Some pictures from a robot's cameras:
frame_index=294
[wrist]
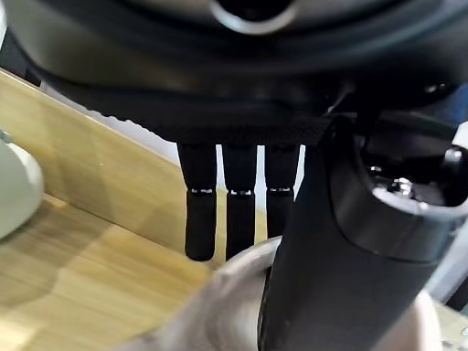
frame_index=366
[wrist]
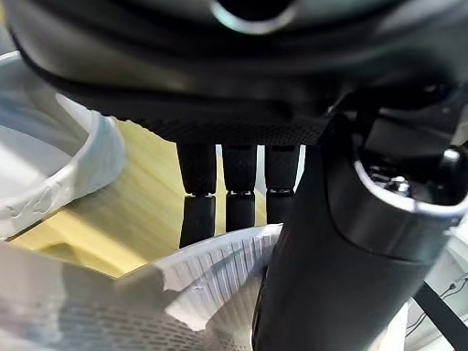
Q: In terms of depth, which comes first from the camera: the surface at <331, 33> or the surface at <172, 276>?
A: the surface at <331, 33>
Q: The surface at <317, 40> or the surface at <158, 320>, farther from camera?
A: the surface at <158, 320>
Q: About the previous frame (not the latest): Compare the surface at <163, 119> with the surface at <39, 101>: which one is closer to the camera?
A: the surface at <163, 119>
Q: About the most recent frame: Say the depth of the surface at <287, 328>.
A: 70 mm
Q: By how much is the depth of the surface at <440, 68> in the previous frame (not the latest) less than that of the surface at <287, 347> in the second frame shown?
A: 27 mm
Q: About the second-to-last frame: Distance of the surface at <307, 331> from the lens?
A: 71 mm
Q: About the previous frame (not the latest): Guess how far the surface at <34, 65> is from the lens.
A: 61 mm
